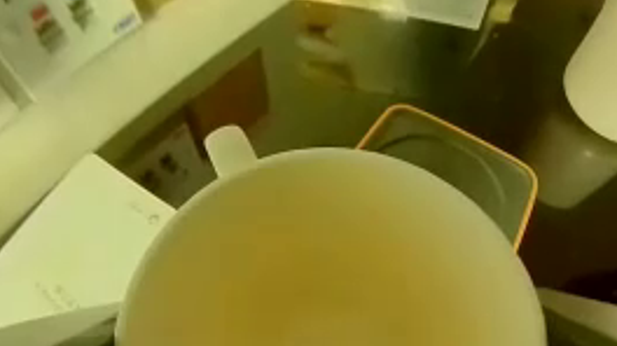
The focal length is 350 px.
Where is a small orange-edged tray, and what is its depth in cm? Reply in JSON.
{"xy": [496, 178], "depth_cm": 17.9}
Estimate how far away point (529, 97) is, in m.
0.242
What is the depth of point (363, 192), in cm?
9.5
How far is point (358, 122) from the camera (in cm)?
23.0
